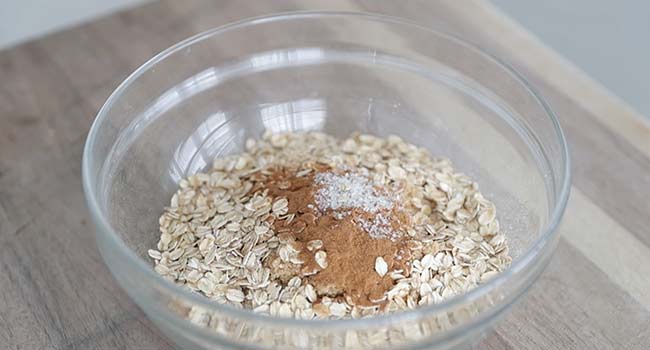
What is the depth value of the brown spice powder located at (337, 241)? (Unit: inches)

22.4 in

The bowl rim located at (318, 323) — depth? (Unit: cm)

50.1 cm

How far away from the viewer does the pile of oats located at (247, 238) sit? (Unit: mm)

587 mm

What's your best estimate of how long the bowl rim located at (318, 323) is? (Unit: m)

0.215 m

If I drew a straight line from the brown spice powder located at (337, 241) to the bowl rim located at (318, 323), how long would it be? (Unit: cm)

7.6 cm

